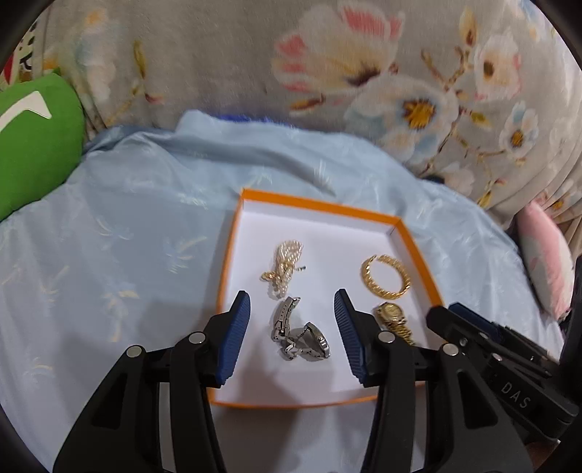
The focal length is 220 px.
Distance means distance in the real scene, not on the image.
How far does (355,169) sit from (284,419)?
0.32 m

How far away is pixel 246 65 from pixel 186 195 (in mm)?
212

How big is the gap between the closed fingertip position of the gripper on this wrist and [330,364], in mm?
73

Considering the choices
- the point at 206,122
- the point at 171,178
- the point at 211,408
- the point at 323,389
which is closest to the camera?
the point at 211,408

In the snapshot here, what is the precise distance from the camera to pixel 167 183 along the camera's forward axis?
251 mm

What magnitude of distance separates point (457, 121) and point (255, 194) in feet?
1.33

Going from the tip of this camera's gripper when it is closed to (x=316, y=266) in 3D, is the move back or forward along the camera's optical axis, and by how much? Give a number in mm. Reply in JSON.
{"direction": "forward", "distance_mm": 91}

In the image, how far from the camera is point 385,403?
4.5 centimetres

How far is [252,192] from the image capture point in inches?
9.48

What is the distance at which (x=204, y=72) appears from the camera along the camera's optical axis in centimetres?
25.5

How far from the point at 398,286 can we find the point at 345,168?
0.596 feet

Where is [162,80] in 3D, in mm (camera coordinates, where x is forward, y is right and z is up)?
(247, -205, 248)

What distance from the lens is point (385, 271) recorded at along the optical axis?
0.780ft

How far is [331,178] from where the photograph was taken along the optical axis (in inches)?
11.50

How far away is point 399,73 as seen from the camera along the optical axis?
0.832 feet

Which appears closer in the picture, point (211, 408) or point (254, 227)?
point (211, 408)

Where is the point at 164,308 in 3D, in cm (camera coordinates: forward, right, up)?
(14.9, -9.9, -5.7)

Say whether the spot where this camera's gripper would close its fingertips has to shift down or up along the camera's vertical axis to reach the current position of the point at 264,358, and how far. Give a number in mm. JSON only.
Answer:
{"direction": "down", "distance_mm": 53}

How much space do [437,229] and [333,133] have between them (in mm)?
235

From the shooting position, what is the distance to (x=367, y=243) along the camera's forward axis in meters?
0.27

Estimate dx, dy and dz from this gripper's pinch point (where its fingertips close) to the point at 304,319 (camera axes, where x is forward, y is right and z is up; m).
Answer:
(0.046, 0.011, -0.034)

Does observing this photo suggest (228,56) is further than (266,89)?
No

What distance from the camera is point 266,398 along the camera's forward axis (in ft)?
0.40

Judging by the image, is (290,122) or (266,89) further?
(290,122)

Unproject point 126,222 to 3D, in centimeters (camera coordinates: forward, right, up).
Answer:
(19.1, -17.5, 1.5)

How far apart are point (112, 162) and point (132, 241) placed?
0.18 m

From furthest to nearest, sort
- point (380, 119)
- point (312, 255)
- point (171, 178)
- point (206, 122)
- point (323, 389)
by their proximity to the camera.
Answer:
point (380, 119) > point (206, 122) > point (171, 178) > point (312, 255) > point (323, 389)
